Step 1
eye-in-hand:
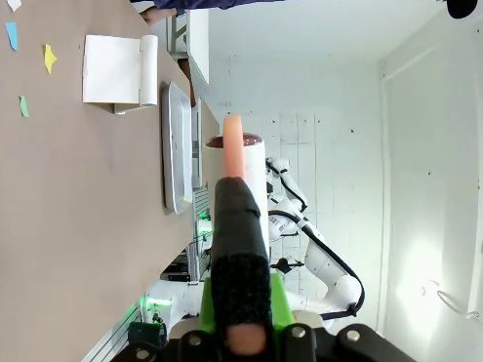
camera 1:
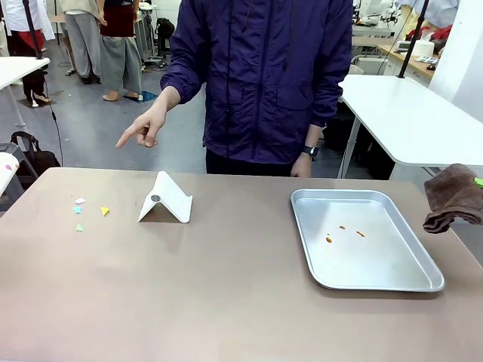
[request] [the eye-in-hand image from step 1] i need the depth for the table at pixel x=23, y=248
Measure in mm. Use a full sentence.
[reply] Seen from the camera, the table at pixel x=23, y=248 lies at a depth of 313 mm.
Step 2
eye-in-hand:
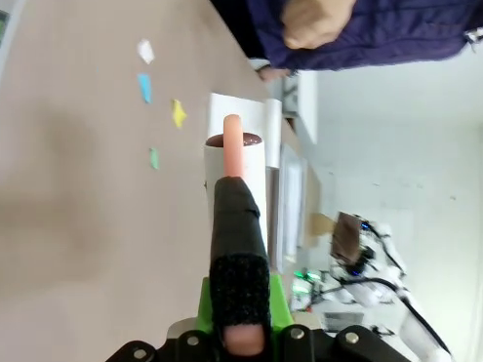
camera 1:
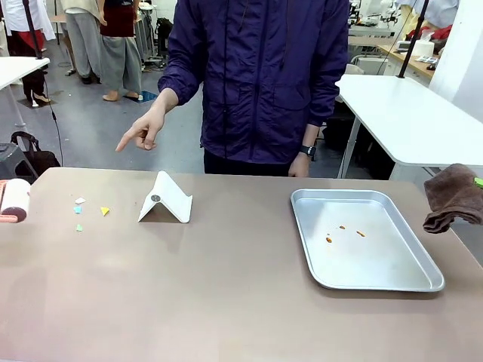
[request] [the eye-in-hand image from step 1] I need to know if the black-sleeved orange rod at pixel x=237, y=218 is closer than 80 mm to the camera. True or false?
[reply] False
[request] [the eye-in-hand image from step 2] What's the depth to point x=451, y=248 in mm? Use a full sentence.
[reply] Point x=451, y=248 lies at roughly 3469 mm from the camera.
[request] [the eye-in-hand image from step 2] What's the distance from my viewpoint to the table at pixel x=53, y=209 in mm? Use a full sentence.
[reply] Measured from the camera, the table at pixel x=53, y=209 is 243 mm away.
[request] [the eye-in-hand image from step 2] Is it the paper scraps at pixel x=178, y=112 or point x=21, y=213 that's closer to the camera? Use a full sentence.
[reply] Of point x=21, y=213 and the paper scraps at pixel x=178, y=112, the one nearer the lens is point x=21, y=213.
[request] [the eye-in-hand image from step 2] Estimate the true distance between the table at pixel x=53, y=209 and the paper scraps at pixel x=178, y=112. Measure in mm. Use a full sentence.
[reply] Measured point to point, the table at pixel x=53, y=209 and the paper scraps at pixel x=178, y=112 are 226 mm apart.
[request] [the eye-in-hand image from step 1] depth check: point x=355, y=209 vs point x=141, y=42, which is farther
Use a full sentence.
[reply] Comparing point x=355, y=209 with point x=141, y=42, the object at greater depth is point x=355, y=209.
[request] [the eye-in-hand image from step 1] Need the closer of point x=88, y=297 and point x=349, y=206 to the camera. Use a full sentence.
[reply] Of point x=88, y=297 and point x=349, y=206, the one in front from the camera's view is point x=88, y=297.
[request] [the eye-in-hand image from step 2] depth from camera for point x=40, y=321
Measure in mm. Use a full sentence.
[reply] Measured from the camera, point x=40, y=321 is 219 mm away.
